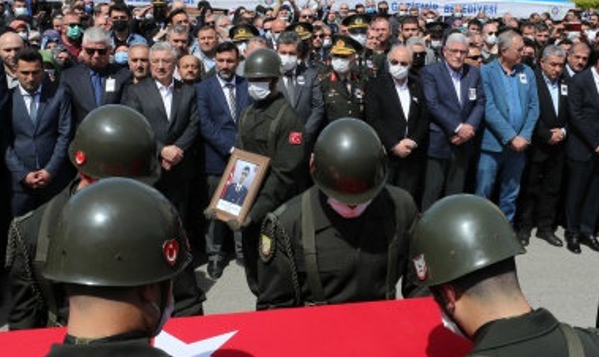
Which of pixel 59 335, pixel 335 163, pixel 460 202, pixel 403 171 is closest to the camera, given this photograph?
pixel 460 202

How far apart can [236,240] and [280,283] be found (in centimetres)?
349

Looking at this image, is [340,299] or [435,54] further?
[435,54]

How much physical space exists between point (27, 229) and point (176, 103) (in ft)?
11.0

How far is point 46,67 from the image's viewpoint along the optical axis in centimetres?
730

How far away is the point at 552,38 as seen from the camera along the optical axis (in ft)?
40.7

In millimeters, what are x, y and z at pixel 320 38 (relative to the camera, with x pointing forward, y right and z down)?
(10766, 310, -2127)

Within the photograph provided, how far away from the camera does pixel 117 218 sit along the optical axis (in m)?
1.69

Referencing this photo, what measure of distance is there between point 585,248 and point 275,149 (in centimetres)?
380

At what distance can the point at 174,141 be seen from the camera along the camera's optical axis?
622cm

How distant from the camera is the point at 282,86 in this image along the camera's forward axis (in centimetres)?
682

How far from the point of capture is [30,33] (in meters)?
10.4

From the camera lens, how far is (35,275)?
2.98 m

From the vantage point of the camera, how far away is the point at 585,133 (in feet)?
23.8

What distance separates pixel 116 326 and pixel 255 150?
168 inches

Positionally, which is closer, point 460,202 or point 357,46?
point 460,202

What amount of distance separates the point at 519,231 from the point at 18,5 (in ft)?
39.6

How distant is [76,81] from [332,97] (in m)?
2.44

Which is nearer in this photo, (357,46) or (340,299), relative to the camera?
(340,299)

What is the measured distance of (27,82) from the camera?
5.56m

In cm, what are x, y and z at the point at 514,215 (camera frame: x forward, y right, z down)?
(779, 234, 40)

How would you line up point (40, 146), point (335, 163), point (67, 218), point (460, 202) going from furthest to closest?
point (40, 146) > point (335, 163) > point (460, 202) > point (67, 218)

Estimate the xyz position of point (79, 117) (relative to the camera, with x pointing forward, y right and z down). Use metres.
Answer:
(6.14, -1.92, -0.53)
